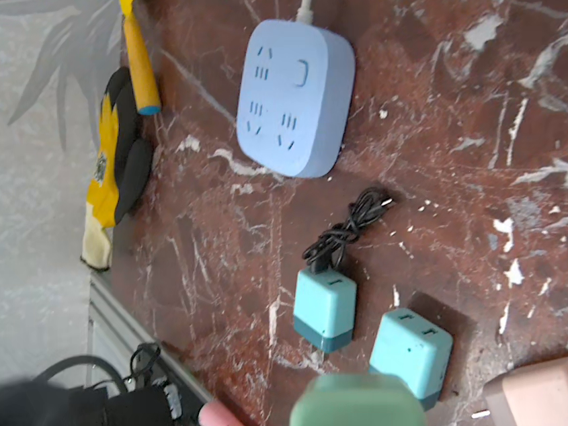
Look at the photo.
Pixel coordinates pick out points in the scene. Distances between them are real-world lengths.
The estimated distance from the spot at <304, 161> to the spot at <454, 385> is 16.5cm.
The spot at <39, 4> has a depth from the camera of 67.3cm.
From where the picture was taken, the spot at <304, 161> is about 31.4cm away.
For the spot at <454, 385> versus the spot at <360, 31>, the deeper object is the spot at <360, 31>.
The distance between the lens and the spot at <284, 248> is 38.4cm.
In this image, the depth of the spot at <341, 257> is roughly 31.1cm.
